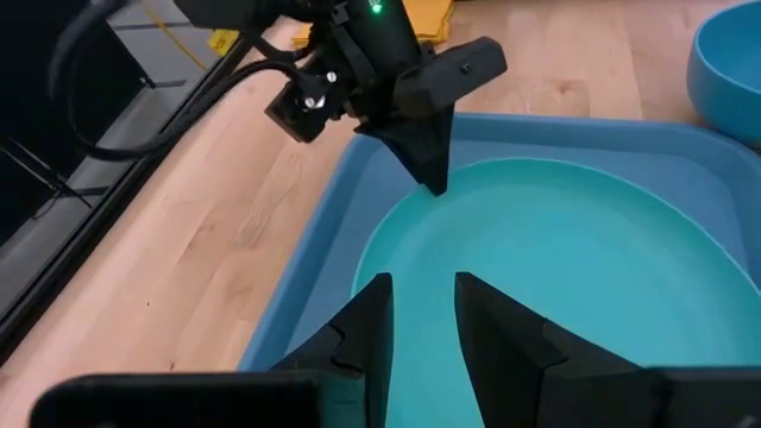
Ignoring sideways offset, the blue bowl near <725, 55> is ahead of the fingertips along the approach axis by 28 cm.
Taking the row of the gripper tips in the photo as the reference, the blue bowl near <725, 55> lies above it.
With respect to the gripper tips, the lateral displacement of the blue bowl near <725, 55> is 30 cm to the right.
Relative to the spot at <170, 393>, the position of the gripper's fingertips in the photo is higher.
